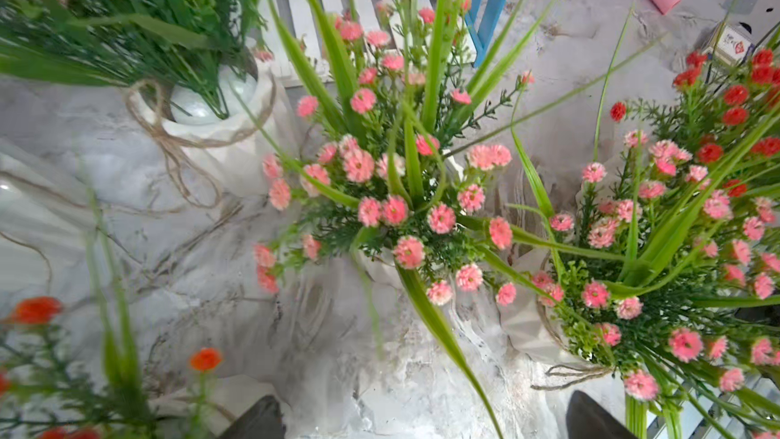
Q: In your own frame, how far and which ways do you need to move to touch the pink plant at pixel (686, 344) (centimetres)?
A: 9.5 centimetres right / 0.7 centimetres up / 1.8 centimetres forward.
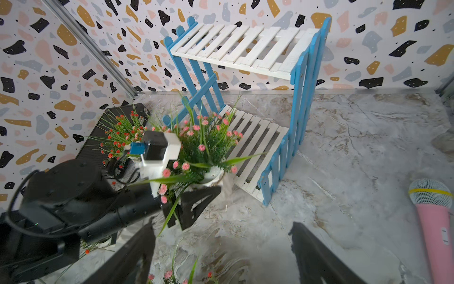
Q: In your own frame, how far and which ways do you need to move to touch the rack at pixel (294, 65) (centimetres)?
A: 9.4 centimetres right / 7.6 centimetres up / 17.6 centimetres forward.
